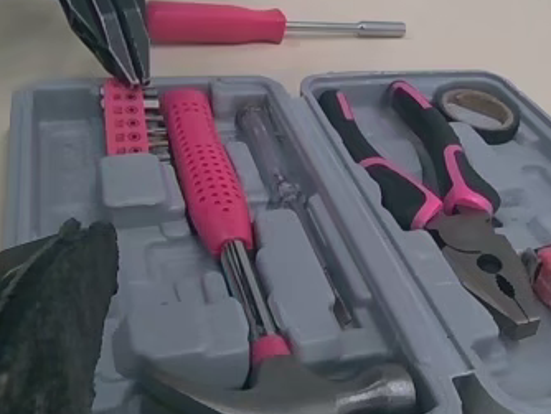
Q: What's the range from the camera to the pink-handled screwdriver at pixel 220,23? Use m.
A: 0.376 m
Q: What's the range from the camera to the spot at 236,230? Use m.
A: 0.226 m
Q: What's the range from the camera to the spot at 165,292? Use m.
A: 0.213 m
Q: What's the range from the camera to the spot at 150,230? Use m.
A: 0.234 m
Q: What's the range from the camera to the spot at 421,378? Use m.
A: 0.188 m
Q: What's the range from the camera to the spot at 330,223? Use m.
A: 0.240 m
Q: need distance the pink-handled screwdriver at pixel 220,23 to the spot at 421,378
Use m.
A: 0.256 m
